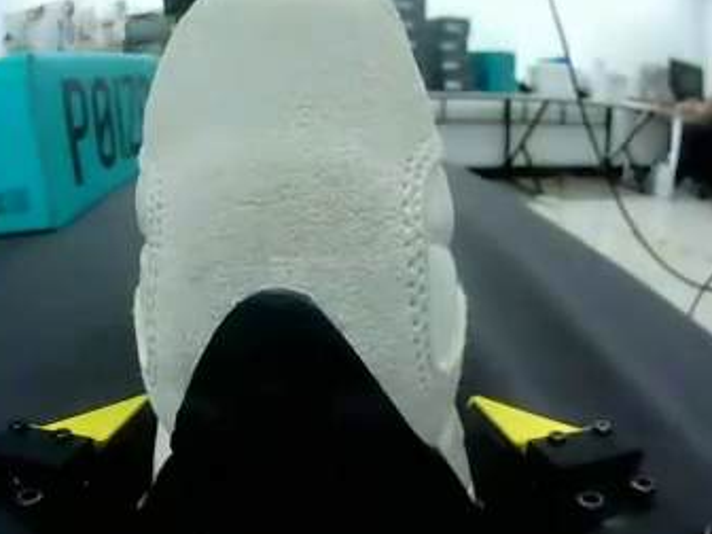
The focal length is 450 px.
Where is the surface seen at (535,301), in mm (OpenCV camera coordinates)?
(88, 18, 208)

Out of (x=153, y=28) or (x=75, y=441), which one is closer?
(x=75, y=441)

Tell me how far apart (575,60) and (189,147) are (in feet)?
12.174

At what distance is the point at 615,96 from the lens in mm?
2907

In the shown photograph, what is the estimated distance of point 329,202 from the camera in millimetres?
77

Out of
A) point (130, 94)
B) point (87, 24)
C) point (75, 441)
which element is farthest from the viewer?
point (87, 24)

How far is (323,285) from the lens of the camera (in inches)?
3.05

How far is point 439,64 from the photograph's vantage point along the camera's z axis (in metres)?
2.600

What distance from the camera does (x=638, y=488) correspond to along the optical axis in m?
0.060

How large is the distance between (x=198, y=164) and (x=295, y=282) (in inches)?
1.12

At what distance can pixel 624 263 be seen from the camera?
203.3cm

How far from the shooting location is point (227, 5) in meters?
0.076

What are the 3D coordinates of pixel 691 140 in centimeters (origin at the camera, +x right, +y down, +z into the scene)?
(306.0, -104.8, 307.6)

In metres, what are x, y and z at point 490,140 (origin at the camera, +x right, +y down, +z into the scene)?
(1.067, -0.966, 3.299)

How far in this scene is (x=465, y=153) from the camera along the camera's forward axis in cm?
331.2

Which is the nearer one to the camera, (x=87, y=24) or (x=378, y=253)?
(x=378, y=253)

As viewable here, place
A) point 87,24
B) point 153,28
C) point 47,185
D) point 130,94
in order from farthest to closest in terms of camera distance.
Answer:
point 87,24 > point 153,28 > point 130,94 > point 47,185

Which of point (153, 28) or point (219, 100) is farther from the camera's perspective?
point (153, 28)

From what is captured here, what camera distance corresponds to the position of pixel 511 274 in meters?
0.237

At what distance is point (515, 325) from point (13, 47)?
153.07 inches

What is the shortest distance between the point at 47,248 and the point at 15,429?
0.286 metres

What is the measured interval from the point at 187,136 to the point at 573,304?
19.4cm
